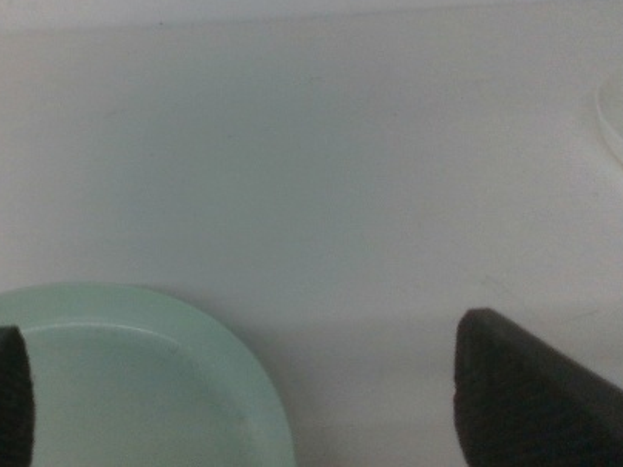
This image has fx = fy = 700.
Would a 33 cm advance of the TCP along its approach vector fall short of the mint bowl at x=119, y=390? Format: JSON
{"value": false}
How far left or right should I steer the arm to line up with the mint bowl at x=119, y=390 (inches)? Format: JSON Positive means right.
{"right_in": -1.9}
